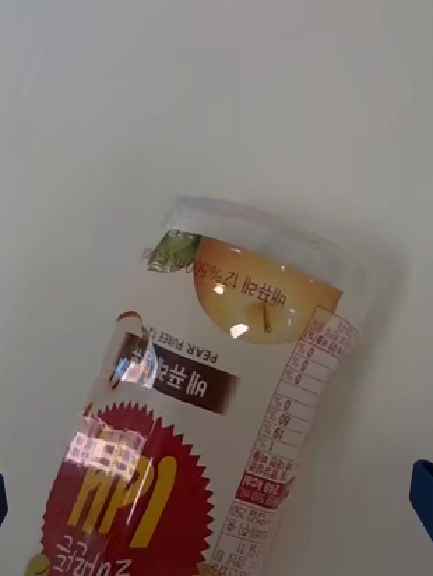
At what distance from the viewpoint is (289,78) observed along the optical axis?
0.702 feet

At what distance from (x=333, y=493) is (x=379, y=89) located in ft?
0.46

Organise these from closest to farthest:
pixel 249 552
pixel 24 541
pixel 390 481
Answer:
pixel 249 552, pixel 390 481, pixel 24 541

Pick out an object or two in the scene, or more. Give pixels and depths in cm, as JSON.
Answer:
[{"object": "bottle", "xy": [185, 491], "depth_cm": 12.9}]

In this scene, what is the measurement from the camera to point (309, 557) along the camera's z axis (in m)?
0.17

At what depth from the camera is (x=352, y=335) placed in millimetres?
148

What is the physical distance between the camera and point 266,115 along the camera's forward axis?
21.4 cm

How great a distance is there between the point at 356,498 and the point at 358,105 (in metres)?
0.14

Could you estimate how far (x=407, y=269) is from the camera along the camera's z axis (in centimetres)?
18.4

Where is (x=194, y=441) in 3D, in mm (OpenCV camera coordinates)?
(-5, 37, 130)

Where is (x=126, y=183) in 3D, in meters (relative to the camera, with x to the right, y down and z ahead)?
(-0.037, -0.043, 0.228)

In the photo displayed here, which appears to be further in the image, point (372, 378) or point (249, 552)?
point (372, 378)

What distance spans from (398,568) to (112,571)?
0.302 ft

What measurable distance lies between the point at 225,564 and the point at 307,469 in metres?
0.06

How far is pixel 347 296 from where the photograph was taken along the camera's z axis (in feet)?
0.46

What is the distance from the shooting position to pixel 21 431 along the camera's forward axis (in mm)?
218

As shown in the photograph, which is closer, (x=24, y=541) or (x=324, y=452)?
(x=324, y=452)

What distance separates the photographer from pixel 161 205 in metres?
0.22
